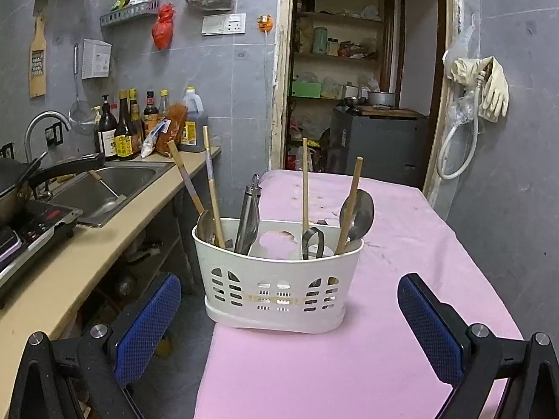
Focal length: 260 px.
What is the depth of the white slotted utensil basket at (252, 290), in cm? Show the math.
Real size ~ 17.1 cm
Edge pixels: (200, 269), (351, 281)
Apparent size = sqrt((351 - 200)**2 + (281 - 269)**2) = 151 px
Depth = focal length * real size / apparent size = 260 * 17.1 / 151 = 29.4 cm
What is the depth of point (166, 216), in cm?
102.3
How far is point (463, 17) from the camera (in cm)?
70.8
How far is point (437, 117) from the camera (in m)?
0.972
